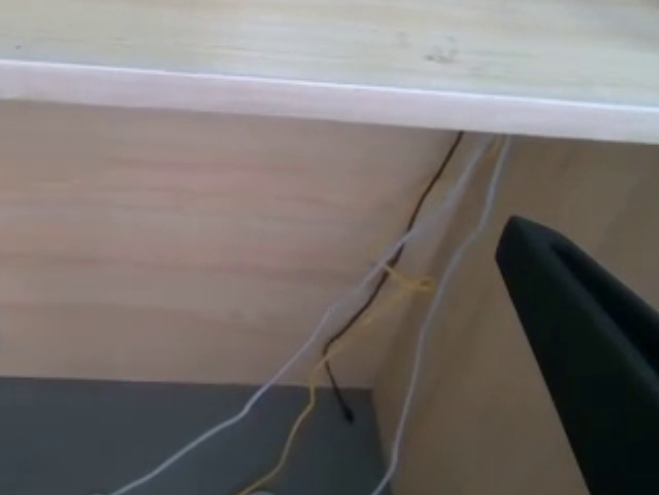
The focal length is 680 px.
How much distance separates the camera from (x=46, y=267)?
0.961m

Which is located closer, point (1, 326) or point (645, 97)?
point (645, 97)

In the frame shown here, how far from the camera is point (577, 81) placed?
1.131 feet

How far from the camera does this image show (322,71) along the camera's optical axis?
30.7 centimetres

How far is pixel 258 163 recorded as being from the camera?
895 mm

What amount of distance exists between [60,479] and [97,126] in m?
0.594

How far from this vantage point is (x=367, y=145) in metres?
0.902

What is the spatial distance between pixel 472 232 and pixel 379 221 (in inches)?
4.94

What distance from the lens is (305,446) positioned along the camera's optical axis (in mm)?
1190

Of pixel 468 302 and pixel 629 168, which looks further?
pixel 468 302

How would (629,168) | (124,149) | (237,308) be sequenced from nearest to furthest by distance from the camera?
1. (629,168)
2. (124,149)
3. (237,308)

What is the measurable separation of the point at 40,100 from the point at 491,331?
731 mm

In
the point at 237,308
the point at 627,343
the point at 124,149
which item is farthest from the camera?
the point at 237,308

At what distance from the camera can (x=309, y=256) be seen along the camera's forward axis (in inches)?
40.74

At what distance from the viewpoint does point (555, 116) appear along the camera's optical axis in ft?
1.115

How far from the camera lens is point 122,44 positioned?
0.292 metres

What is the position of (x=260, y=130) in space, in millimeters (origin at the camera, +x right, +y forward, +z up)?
(-91, 860, 145)

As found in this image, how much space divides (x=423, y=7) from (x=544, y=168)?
0.499 meters

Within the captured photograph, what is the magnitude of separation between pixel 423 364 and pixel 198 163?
0.476m

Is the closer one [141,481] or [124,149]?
[124,149]

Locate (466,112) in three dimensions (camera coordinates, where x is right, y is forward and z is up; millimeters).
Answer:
(60, 328, 61)

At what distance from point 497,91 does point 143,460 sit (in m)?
0.959

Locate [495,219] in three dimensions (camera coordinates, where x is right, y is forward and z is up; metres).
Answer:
(0.203, 0.922, 0.033)
